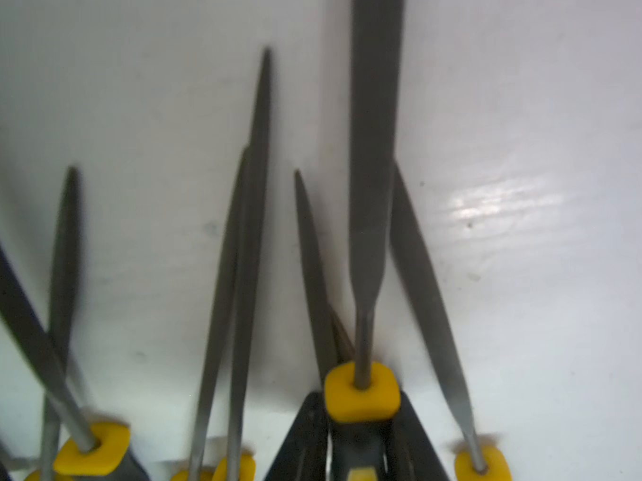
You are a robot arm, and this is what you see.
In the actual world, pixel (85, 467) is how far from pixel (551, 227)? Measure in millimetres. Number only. 133
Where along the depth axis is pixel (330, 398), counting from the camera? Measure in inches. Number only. 3.0
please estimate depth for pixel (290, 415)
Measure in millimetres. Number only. 100
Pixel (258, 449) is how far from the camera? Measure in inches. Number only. 4.4
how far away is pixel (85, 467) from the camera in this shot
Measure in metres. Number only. 0.099
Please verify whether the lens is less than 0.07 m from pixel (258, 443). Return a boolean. False
